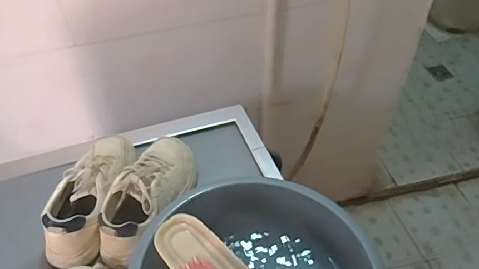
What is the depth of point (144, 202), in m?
0.59
